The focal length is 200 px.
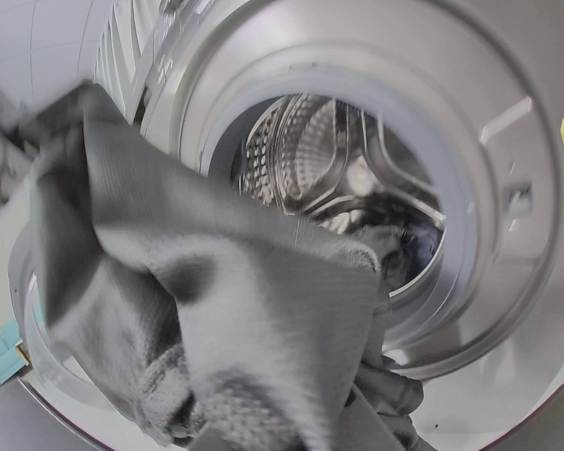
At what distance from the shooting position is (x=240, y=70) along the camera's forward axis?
162 millimetres

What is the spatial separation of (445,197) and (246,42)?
0.210m

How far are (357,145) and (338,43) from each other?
11.73 inches

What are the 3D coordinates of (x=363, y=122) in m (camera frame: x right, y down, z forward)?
(0.163, -0.209, 0.359)

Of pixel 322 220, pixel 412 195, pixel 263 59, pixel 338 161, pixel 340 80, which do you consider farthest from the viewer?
pixel 322 220

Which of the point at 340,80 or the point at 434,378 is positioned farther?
the point at 434,378

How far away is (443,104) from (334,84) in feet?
0.243

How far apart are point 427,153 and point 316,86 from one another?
91mm

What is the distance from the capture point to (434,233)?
0.372 m

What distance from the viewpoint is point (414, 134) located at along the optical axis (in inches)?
4.17

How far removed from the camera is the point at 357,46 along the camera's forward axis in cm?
10.3

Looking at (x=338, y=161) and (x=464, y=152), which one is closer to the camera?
(x=464, y=152)

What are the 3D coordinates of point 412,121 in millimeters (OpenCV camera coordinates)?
(82, -66, 103)

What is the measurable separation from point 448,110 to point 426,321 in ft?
0.582

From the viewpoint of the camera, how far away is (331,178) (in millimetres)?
453

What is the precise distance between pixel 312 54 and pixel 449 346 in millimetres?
295

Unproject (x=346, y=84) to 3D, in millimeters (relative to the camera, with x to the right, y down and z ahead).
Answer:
(43, -97, 116)

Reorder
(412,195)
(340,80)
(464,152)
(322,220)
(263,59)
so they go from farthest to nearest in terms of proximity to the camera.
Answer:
(322,220) > (412,195) > (263,59) > (340,80) > (464,152)

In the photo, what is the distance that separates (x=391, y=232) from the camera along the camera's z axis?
32.2cm

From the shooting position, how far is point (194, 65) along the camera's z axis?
17.8cm

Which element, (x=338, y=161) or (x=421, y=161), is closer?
(x=421, y=161)

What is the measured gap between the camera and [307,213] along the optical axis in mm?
546

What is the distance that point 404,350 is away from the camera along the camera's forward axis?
180 mm
